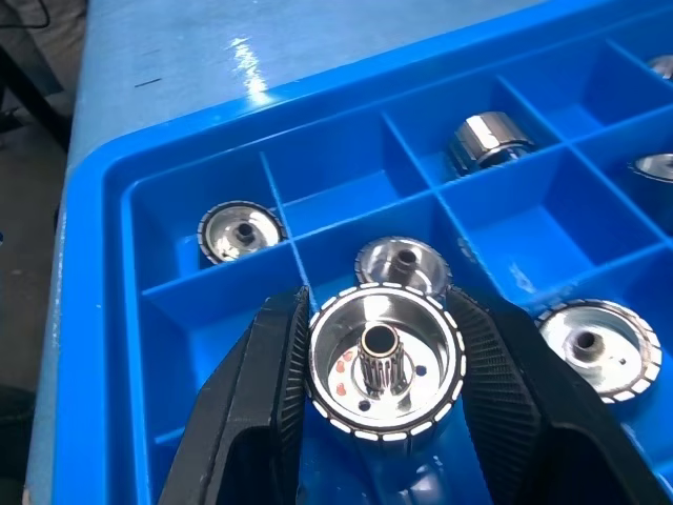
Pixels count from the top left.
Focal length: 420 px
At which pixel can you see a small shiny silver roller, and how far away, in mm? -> 386,364, 84 millimetres
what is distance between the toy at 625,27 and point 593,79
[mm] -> Not found.
